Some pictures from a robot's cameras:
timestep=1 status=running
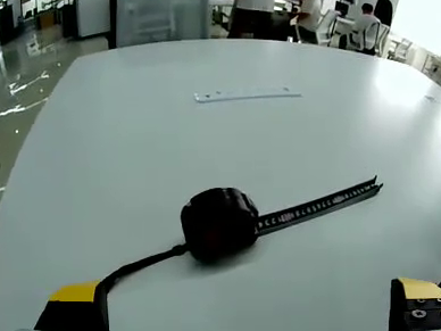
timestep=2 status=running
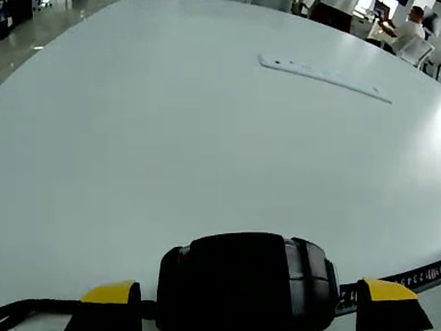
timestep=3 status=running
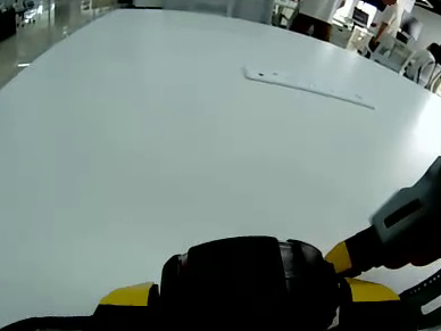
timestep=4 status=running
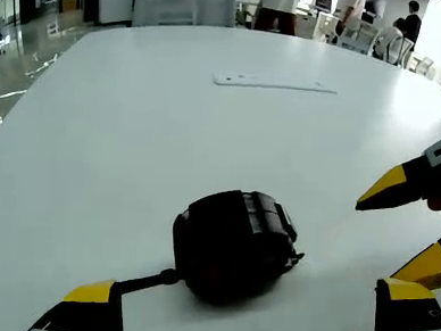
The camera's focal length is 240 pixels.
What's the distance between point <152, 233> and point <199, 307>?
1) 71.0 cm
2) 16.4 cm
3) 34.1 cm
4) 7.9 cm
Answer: 4) 7.9 cm
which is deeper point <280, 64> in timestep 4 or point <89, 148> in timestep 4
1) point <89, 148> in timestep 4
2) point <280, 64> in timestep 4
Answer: 2) point <280, 64> in timestep 4
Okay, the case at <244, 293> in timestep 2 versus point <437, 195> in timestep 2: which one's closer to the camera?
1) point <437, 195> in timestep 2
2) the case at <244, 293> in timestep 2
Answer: 2) the case at <244, 293> in timestep 2
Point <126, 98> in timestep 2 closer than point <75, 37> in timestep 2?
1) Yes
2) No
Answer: 1) Yes
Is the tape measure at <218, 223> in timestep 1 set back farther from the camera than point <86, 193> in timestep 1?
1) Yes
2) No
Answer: 2) No
